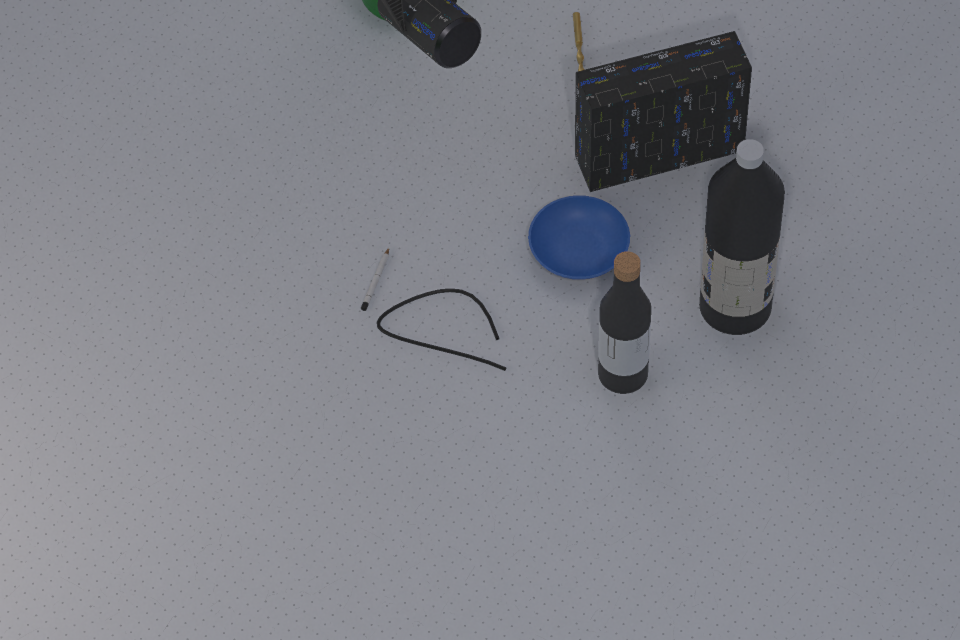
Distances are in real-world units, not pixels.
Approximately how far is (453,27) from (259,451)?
0.555 meters

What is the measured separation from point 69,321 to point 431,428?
469mm

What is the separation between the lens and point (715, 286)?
3.401m

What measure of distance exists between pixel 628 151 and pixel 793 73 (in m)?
0.284

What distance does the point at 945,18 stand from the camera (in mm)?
3732

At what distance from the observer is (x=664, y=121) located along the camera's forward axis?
3514 millimetres

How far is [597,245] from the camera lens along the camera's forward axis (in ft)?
11.612

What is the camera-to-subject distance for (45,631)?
326.4 cm

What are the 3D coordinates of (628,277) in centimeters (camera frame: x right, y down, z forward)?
(16.7, -4.8, 324.7)

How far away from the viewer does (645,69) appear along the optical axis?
3.480m

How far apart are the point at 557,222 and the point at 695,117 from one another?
0.699 ft

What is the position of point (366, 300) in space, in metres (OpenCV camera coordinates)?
(-0.138, -0.024, 3.497)

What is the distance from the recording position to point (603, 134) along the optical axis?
3498mm

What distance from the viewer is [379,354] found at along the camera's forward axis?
3462 millimetres

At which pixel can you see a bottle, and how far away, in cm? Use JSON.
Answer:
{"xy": [741, 242], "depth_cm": 330.7}

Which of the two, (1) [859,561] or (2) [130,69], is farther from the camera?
(2) [130,69]

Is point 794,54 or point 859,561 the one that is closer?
point 859,561
